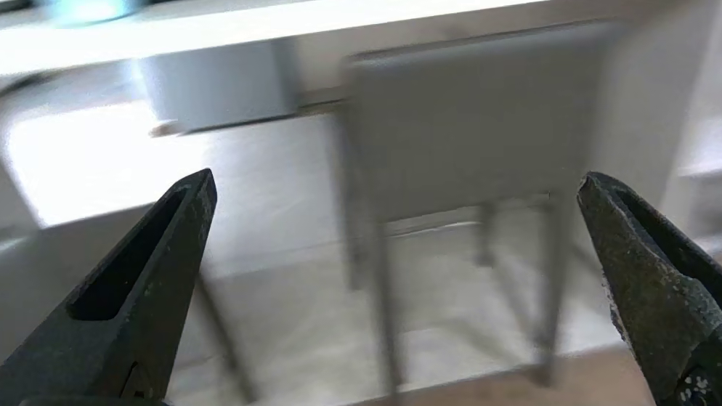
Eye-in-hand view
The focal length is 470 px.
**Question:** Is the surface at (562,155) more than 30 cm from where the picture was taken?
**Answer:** Yes

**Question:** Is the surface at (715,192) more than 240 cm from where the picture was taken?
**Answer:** No

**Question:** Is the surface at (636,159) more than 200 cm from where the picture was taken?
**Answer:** No

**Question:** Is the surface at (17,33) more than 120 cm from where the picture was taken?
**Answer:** No

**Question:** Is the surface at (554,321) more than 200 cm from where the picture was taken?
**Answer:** No

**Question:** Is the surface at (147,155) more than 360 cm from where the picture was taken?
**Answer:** No

